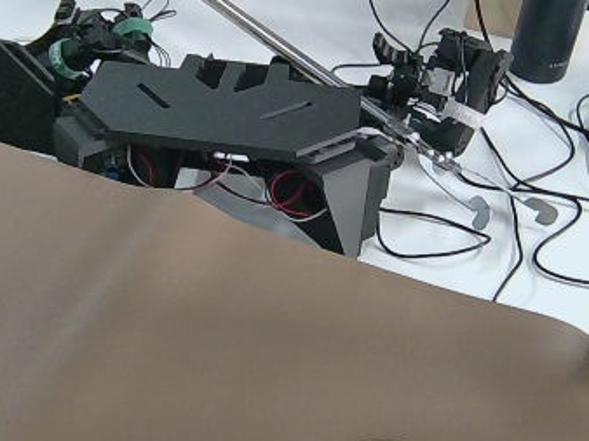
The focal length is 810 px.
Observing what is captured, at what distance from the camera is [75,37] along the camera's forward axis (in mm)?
790

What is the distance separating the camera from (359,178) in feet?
2.18

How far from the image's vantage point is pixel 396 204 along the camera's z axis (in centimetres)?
79.8

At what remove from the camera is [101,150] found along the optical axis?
65.8cm

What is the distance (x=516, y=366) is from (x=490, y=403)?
0.04 meters

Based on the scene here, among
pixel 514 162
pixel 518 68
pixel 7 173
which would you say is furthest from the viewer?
pixel 518 68

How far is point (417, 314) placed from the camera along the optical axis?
1.835ft

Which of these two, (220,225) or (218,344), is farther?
(220,225)

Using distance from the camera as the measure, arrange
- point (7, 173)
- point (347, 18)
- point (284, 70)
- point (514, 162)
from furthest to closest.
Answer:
point (347, 18), point (514, 162), point (284, 70), point (7, 173)

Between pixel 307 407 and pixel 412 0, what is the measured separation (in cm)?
75.9

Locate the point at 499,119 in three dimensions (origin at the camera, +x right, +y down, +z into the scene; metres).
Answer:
(0.232, -0.115, 0.918)

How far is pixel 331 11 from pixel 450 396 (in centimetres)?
69.6

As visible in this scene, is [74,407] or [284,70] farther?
[284,70]

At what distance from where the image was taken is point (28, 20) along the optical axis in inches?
40.67

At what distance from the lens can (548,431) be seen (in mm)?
497

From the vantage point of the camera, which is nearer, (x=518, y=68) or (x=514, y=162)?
(x=514, y=162)

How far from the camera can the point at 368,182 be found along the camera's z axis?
691 millimetres

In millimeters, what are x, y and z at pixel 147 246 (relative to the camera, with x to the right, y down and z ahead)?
(-109, 19, 592)

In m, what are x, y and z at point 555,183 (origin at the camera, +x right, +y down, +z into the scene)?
(0.267, -0.038, 0.836)

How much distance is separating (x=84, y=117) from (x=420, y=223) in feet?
1.08

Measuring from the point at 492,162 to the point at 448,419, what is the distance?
0.42 m

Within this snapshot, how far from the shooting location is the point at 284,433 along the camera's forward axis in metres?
0.49

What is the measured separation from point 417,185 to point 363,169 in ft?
0.57
